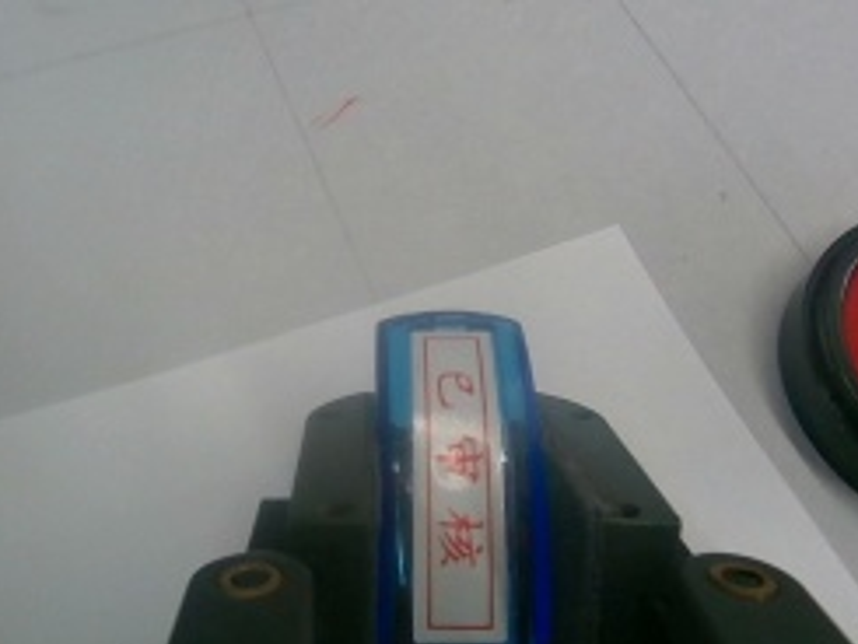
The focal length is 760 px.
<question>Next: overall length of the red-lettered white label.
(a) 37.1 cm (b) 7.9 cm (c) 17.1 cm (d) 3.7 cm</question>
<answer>(d)</answer>
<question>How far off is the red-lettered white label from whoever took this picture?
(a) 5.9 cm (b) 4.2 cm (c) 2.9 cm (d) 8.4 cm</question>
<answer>(d)</answer>
